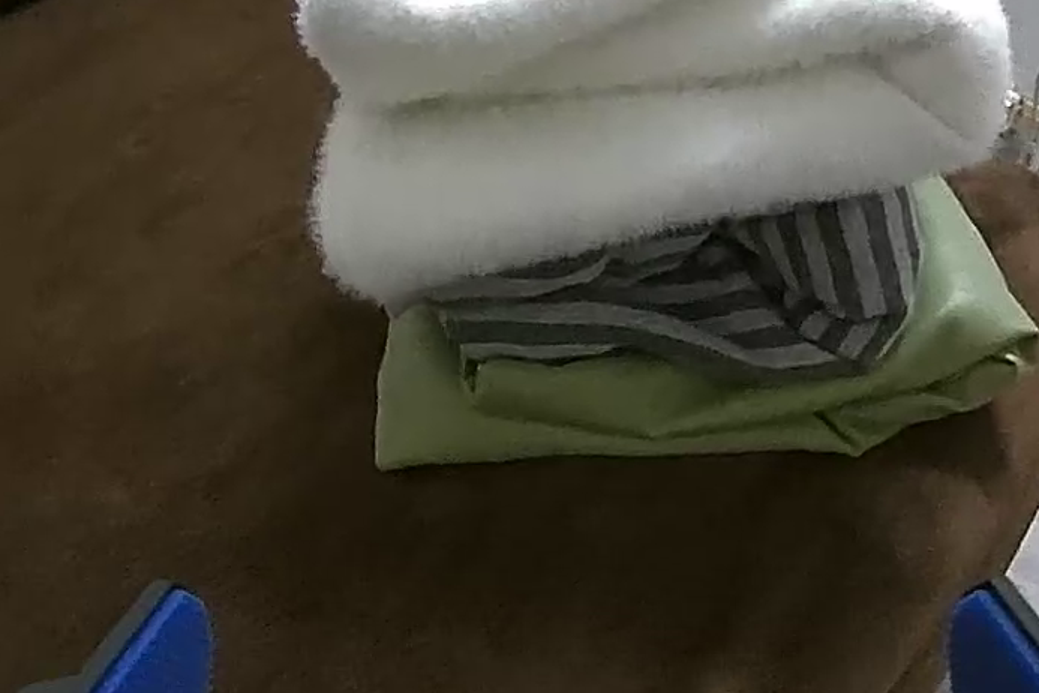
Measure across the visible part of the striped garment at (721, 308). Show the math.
Real size ≈ 18.3 cm
Endpoints: (463, 356), (917, 272)
Apparent size = sqrt((917 - 463)^2 + (356 - 272)^2) = 462 px
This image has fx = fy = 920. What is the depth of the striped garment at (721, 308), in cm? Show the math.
Depth = focal length * real size / apparent size = 920 * 18.3 / 462 = 36.4 cm
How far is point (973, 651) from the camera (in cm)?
10.2
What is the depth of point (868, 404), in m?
0.378
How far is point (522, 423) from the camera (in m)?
0.374
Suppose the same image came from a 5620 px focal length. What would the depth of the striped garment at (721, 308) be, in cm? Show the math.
Depth = focal length * real size / apparent size = 5620 * 18.3 / 462 = 222.6 cm
